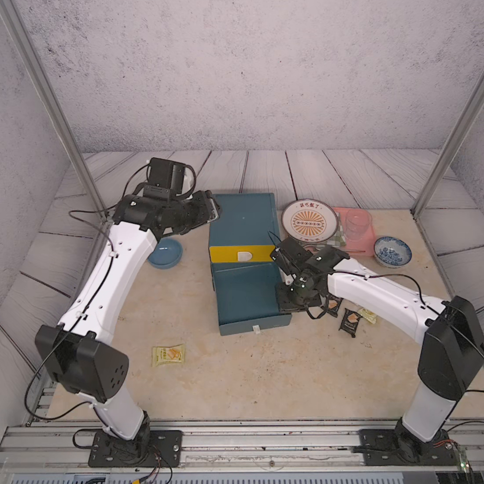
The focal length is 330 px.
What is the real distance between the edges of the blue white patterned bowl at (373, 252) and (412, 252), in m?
0.115
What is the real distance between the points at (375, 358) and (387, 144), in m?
0.654
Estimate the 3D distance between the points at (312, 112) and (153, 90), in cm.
46.1
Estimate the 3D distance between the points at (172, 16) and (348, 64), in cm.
46.3
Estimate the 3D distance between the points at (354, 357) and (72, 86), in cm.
106.1
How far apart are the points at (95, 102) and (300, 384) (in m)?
0.953
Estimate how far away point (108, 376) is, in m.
0.463
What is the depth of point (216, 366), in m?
0.875
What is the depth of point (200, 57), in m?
0.870
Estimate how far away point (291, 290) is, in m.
0.739
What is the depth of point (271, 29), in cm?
82.3
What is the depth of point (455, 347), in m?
0.456
